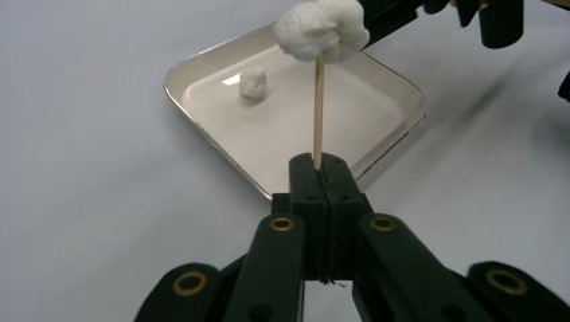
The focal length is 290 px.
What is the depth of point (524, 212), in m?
0.19
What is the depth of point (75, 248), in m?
0.15
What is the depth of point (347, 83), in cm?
24.2
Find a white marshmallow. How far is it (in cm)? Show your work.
Location: (252, 77)
Edge pixels: (253, 67), (253, 97)
Span in pixels = 97 - 67 = 30 px
True span ≈ 2.1 cm
Depth = focal length × true span / span in pixels = 290 × 2.1 / 30 = 20.3 cm
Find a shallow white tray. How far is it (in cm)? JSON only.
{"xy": [258, 130], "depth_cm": 20.4}
